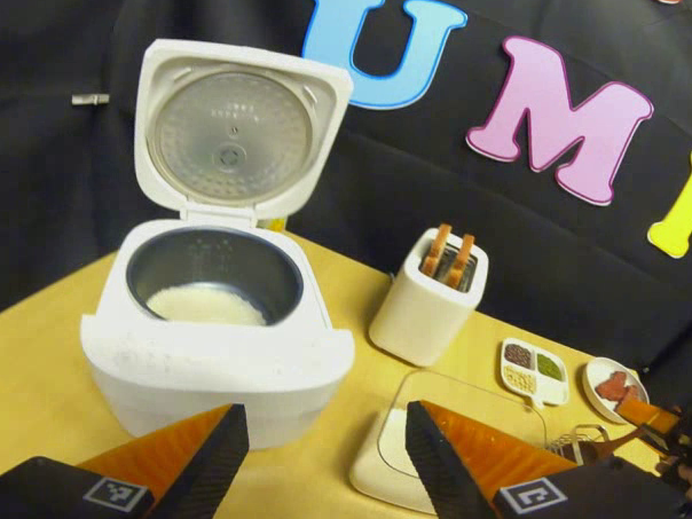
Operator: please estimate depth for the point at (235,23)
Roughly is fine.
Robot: ~0.62m.
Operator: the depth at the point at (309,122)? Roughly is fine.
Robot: ~0.40m.
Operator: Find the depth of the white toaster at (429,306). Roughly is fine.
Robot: ~0.49m.
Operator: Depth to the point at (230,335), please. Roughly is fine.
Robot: ~0.27m.
